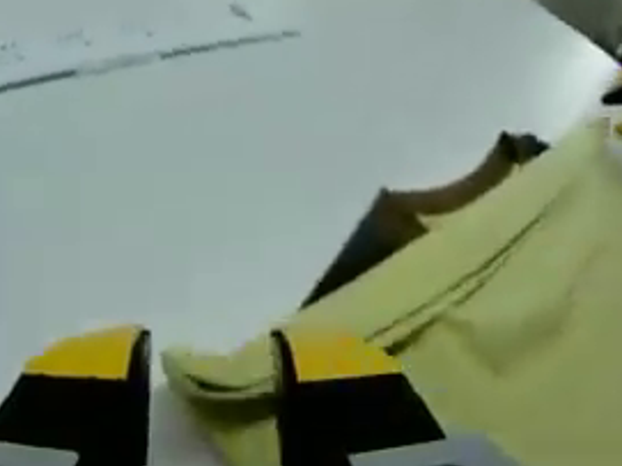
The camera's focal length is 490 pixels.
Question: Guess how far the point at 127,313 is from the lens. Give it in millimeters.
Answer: 163 mm

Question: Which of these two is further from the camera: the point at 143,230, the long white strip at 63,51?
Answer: The long white strip at 63,51

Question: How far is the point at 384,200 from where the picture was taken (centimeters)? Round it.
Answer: 23 cm

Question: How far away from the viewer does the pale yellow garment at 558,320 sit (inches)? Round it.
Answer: 9 in

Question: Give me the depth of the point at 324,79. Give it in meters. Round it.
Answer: 0.29 m

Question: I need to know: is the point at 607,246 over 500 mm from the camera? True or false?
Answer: False

